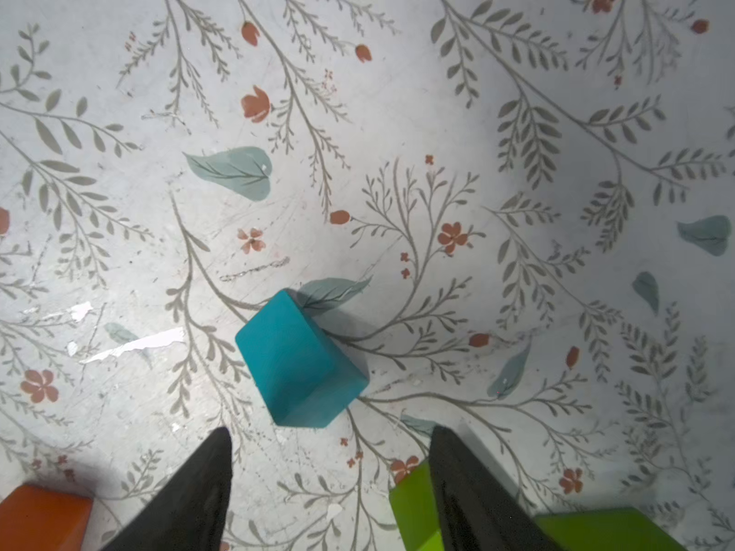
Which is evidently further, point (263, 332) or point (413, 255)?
point (413, 255)

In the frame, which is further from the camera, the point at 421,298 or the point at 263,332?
the point at 421,298

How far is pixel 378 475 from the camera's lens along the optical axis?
151 mm

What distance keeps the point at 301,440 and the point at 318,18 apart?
16.6 cm

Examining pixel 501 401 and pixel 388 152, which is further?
pixel 501 401

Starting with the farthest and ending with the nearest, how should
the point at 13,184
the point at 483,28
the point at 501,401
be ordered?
the point at 501,401 > the point at 483,28 > the point at 13,184

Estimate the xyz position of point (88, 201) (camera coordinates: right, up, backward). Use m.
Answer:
(-0.108, 0.027, -0.108)

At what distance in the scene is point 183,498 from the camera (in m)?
0.064

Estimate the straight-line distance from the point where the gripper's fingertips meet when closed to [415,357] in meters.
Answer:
0.061

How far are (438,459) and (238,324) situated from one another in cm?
8.8

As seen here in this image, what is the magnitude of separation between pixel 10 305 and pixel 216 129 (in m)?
0.103

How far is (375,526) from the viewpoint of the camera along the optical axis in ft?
0.506

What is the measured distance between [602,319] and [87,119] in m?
0.239

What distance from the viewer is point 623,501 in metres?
0.184

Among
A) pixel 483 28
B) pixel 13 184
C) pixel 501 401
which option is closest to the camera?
pixel 13 184

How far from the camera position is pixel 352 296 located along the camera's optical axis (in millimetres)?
136

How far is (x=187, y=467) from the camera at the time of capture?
0.240 feet

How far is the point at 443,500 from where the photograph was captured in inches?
3.59

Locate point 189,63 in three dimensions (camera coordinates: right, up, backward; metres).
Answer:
(-0.068, 0.075, -0.110)

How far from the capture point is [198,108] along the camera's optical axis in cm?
11.3

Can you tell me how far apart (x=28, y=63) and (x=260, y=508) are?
0.628 ft

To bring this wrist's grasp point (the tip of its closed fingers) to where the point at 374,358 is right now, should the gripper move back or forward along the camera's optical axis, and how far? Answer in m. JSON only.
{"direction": "forward", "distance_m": 0.047}

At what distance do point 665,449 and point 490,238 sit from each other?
150 millimetres

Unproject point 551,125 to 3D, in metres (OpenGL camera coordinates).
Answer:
(0.080, 0.062, -0.146)

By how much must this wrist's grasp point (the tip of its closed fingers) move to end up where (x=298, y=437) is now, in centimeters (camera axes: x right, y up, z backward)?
(-2.2, -2.0, -4.4)

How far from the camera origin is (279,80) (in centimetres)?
11.8

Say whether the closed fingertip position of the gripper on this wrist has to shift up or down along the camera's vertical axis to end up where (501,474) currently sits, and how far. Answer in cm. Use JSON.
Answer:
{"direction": "down", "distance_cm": 4.4}
